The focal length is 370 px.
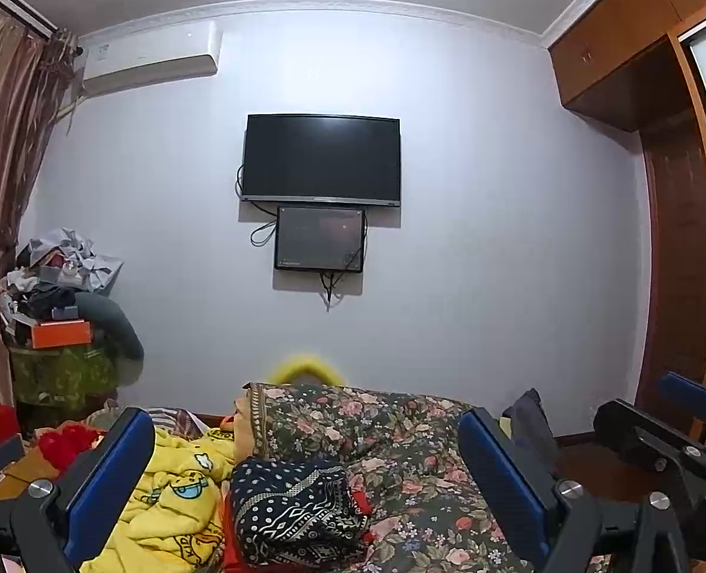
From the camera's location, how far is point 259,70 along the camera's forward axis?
1.61 metres

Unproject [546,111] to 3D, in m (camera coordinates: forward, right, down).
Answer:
(1.742, 1.152, -1.017)

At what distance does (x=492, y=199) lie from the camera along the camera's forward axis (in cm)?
172.0

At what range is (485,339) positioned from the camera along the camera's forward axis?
174.0 centimetres

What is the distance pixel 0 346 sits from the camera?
1.05m

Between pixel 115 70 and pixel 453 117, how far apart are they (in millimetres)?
1803

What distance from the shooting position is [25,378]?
108.7 centimetres

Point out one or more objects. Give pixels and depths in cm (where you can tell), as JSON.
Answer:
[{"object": "floral pillow", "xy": [333, 413], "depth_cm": 86.8}, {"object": "piled stand", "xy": [65, 328], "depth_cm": 112.7}, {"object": "folded red garment", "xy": [246, 570], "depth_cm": 38.3}, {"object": "TV", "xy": [322, 156], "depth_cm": 158.4}, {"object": "wooden wardrobe", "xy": [681, 221]}, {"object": "crumpled yellow cartoon-print garment", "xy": [162, 512], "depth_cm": 44.6}]

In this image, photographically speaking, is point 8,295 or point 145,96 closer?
point 8,295

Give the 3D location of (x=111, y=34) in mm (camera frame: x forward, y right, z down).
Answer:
(1473, -1393, -1601)

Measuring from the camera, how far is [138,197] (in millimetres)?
1578

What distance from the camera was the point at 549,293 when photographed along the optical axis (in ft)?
5.78

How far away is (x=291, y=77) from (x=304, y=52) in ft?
0.57

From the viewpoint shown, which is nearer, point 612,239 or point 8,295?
point 8,295

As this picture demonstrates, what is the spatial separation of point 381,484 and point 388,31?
81.32 inches

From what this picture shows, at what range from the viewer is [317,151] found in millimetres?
1582

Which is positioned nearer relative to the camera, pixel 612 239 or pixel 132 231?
pixel 132 231

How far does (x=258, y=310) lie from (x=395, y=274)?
0.66m
